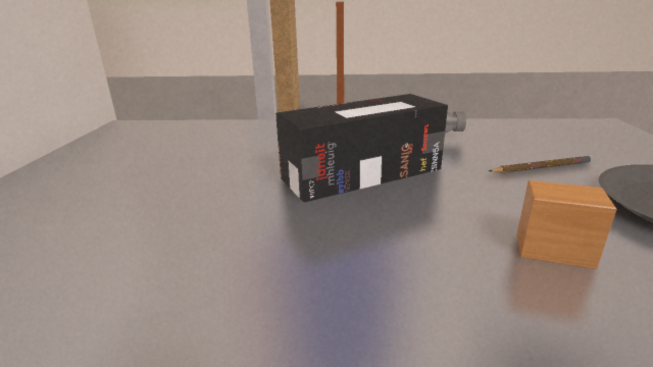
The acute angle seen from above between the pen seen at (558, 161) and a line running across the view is 13°.
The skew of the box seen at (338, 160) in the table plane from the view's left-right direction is 26°.
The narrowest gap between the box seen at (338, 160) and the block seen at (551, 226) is 0.15 metres.
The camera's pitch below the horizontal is 25°.
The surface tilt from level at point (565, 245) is 90°.
